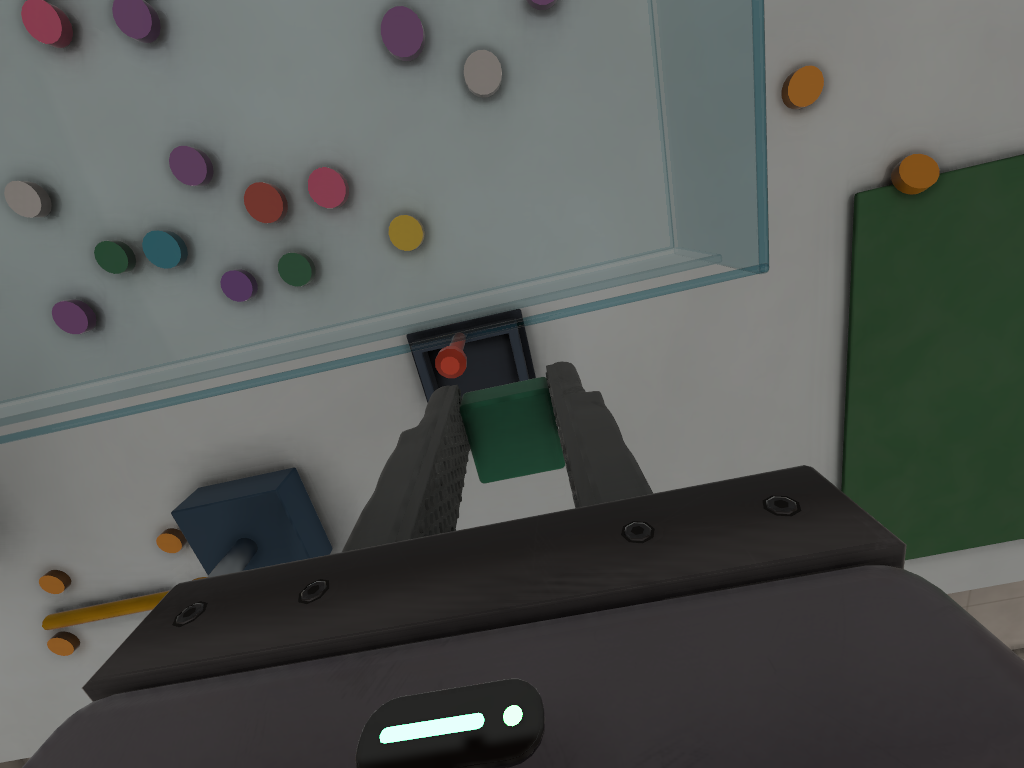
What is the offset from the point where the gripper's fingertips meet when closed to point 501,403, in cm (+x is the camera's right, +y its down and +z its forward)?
(-0.2, 0.0, -1.5)

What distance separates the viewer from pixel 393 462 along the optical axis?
12.8cm

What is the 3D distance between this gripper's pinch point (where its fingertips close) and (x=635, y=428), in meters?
0.262

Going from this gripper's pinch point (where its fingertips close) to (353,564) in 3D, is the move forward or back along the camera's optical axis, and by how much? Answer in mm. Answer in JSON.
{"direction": "back", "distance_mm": 112}

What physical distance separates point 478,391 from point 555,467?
1.72 inches

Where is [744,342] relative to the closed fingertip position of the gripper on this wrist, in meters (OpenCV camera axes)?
(0.205, -0.043, 0.205)

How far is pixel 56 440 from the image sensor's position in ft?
1.346

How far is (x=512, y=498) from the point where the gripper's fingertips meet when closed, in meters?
0.278

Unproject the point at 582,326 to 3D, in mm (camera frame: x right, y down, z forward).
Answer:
(60, -49, 382)

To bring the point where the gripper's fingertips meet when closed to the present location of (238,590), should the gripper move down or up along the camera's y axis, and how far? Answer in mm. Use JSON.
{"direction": "down", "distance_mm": 27}

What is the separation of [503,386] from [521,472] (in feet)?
0.117

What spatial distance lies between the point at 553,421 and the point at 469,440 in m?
0.034

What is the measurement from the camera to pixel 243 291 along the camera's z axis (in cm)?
35.3

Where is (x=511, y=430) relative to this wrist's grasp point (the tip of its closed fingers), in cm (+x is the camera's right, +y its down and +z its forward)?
(0.2, 1.1, -1.1)

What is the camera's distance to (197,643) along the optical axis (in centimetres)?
6.5

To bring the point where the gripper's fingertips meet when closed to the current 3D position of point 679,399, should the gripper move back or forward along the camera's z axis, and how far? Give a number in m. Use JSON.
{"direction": "forward", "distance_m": 0.223}

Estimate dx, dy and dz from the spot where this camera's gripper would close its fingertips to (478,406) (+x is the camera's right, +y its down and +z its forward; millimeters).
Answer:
(-11, 2, -15)

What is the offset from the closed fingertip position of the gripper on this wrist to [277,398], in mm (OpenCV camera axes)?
(-208, 6, 215)

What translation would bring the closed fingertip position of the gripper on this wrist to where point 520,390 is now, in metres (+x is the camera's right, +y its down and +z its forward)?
(0.005, -0.005, -0.013)

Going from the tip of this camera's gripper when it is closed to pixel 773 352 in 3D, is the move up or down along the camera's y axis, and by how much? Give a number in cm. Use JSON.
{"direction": "up", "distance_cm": 3.5}
